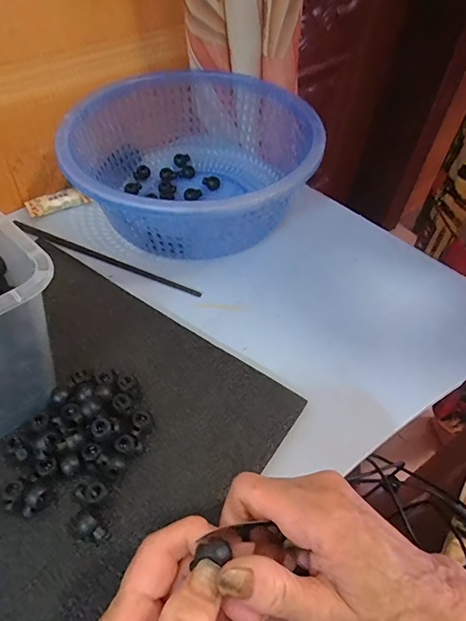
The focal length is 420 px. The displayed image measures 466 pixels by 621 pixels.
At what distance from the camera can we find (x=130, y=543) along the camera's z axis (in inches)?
11.26

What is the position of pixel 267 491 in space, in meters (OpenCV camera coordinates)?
(0.017, 0.092, 0.215)

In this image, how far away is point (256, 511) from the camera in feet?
0.702

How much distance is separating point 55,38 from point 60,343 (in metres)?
0.336

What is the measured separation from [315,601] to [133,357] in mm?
244

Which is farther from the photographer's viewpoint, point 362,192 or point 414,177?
point 362,192

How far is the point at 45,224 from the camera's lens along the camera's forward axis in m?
0.509

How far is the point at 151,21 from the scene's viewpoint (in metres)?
0.509

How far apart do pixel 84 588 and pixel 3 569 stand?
5.5 cm

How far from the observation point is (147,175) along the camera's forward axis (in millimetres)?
570

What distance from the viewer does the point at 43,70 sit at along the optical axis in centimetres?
46.5

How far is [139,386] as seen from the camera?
14.28 inches

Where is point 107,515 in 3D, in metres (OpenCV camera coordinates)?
(-0.087, 0.143, 0.295)

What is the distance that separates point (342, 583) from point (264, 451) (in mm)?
135

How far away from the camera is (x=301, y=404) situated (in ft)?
1.167

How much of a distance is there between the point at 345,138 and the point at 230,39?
128.9 cm

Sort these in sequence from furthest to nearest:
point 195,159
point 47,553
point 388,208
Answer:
point 388,208 → point 195,159 → point 47,553

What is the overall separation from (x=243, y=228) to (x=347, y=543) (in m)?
0.298

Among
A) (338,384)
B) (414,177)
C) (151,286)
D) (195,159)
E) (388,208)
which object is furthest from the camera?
(388,208)

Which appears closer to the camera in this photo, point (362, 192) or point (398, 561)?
point (398, 561)

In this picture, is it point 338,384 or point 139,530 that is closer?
point 139,530

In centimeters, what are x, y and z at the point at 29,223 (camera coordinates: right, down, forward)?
(-24.3, -10.4, 50.5)

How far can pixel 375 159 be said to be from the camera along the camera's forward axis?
169.7 cm
